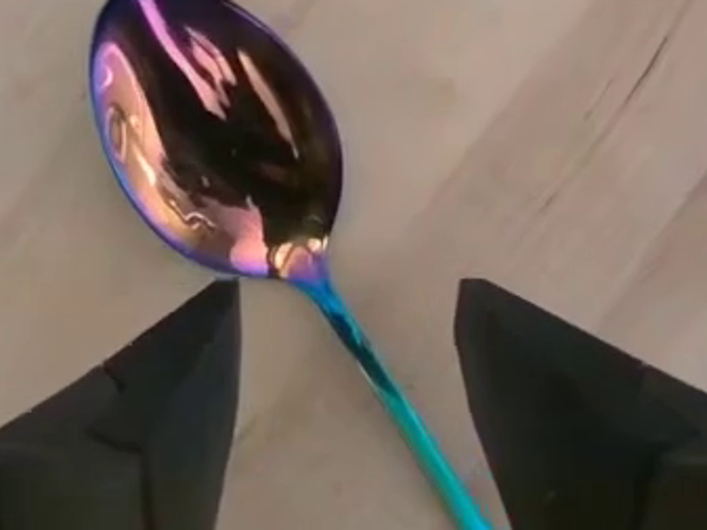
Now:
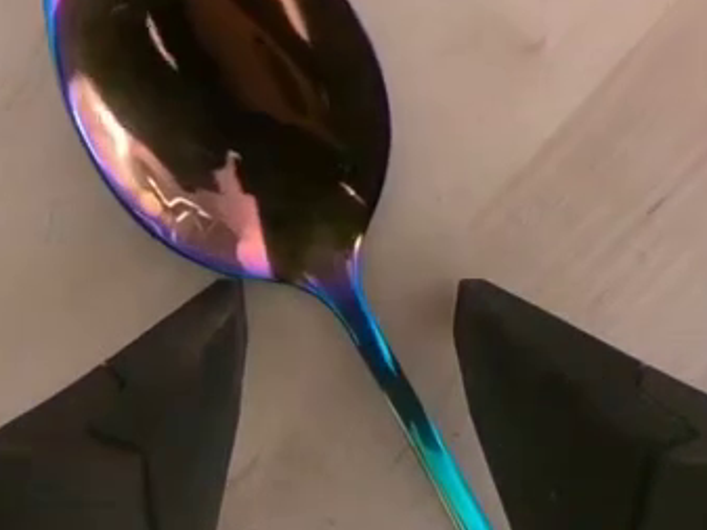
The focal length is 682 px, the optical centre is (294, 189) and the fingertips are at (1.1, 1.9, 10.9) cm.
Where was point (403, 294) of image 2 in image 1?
[364, 280]
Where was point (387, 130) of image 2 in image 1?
[343, 157]
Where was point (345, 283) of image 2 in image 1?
[318, 275]
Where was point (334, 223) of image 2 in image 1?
[307, 230]
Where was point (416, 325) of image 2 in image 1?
[375, 304]
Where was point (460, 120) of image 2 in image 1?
[396, 145]
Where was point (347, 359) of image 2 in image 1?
[324, 335]
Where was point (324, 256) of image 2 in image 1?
[301, 255]
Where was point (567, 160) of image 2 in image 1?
[478, 168]
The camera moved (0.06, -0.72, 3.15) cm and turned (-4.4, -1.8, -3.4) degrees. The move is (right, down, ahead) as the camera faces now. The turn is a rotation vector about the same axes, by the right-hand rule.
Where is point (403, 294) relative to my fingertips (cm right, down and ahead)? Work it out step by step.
In image 1: (364, 280)
Lens distortion: small
Corrected for the turn = (364, 280) rotated by (4.4, 1.8, 3.4) degrees = (381, 232)
Parallax in y = 232 - 294 = -62 px
Pixels from centre = 232 - 189 = 43 px
Depth = (focal length * move down - pixels from centre * move ahead) / parallax = (682 * (-0.72) - 43 * 3.15) / (-62) = (-491.04 - 135.45) / (-62) = -626.49 / (-62) = 10.1 cm
Right of the camera = (x - centre x) * depth / focal length = (403 - 294) * 10.1 / 682 = 1.6 cm
Down from the camera = (y - centre y) * depth / focal length = (294 - 189) * 10.1 / 682 = 1.6 cm
Offset = (right, down, depth) - fingertips = (1.6, 1.6, 10.1) - (1.1, 1.9, 10.9) = (0.5, -0.3, -0.8) cm
If I closed now, would that point be between the fingertips? yes
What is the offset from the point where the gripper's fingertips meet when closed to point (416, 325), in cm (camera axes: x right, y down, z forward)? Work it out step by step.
In image 1: (375, 304)
Lens distortion: small
Corrected for the turn = (375, 304) rotated by (4.4, 1.8, 3.4) degrees = (390, 256)
Parallax in y = 256 - 325 = -69 px
Pixels from centre = 256 - 189 = 67 px
Depth = (focal length * move down - pixels from centre * move ahead) / parallax = (682 * (-0.72) - 67 * 3.15) / (-69) = (-491.04 - 211.05) / (-69) = -702.09 / (-69) = 10.2 cm
Right of the camera = (x - centre x) * depth / focal length = (416 - 294) * 10.2 / 682 = 1.8 cm
Down from the camera = (y - centre y) * depth / focal length = (325 - 189) * 10.2 / 682 = 2.0 cm
Offset = (right, down, depth) - fingertips = (1.8, 2.0, 10.2) - (1.1, 1.9, 10.9) = (0.7, 0.1, -0.7) cm
If I closed now, would that point be between the fingertips? yes
